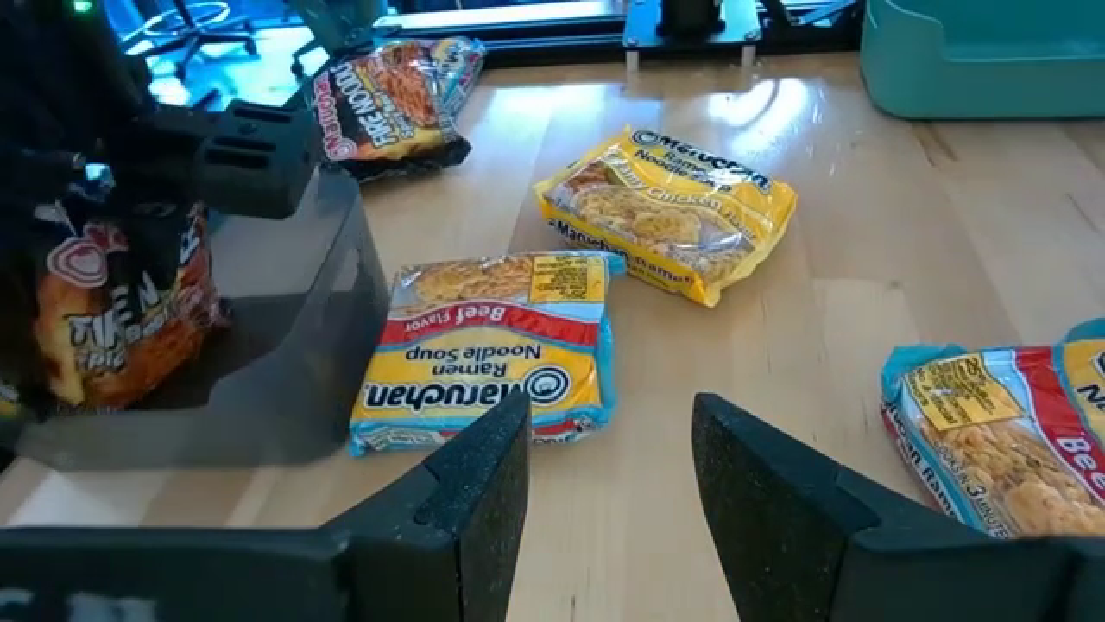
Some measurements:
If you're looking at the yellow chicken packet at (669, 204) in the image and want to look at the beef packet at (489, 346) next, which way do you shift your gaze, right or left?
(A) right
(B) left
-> B
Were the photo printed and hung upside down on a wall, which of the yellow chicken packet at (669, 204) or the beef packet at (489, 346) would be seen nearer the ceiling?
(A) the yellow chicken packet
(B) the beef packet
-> B
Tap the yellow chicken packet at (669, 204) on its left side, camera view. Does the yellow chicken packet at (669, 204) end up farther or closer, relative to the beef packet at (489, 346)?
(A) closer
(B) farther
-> B
